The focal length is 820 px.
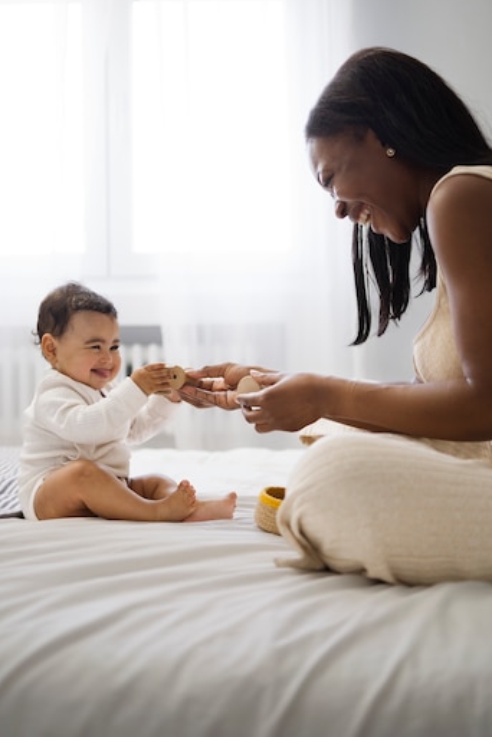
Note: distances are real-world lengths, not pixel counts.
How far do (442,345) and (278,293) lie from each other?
2.08 metres

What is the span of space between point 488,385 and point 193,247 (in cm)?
231

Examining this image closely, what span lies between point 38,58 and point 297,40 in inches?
40.0

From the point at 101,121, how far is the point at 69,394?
201 centimetres

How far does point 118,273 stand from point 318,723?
9.07 ft

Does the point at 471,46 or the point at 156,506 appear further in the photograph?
the point at 471,46

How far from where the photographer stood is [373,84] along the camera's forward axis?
3.97 feet

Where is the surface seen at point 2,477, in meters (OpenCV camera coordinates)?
(-0.49, 0.22, 1.65)

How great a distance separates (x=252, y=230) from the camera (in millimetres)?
3158

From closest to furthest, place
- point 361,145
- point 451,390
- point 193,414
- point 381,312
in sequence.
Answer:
point 451,390 < point 361,145 < point 381,312 < point 193,414

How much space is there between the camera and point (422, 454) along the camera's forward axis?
2.96 feet

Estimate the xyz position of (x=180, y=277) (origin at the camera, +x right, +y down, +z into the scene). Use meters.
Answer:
(-0.25, -0.35, 3.11)

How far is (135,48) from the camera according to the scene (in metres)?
3.20

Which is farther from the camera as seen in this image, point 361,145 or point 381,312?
point 381,312

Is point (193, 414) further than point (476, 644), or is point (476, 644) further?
point (193, 414)

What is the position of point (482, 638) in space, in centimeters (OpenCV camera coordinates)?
(21, 24, 74)

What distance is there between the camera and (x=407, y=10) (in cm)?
320

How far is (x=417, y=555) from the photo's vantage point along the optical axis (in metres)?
0.87

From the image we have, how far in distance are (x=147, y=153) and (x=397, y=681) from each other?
9.05 ft

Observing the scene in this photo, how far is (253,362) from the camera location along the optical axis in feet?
10.3

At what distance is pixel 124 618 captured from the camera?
0.78 m

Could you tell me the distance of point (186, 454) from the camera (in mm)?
2058

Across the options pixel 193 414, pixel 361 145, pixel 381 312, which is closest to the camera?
pixel 361 145
